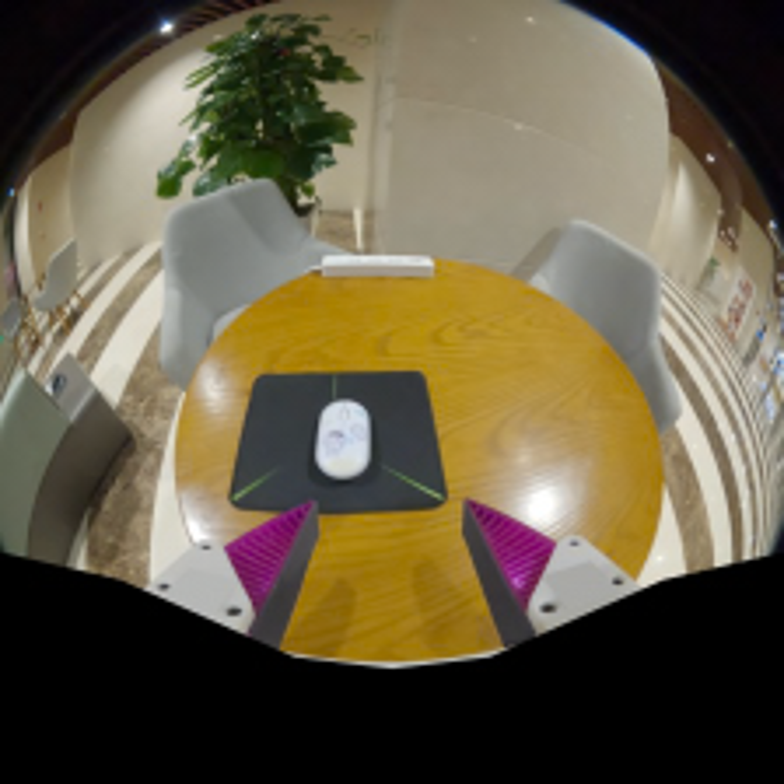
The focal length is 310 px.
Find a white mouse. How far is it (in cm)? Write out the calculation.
Pixel: (344, 425)
Edge pixels: (316, 439), (369, 439)
Apparent size = 369 - 316 = 53 px
Actual size ~ 5.9 cm
Depth = focal length * actual size / apparent size = 310 * 5.9 / 53 = 34.5 cm
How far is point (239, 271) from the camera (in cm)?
97.0
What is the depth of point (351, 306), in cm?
54.3
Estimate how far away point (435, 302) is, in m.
0.569
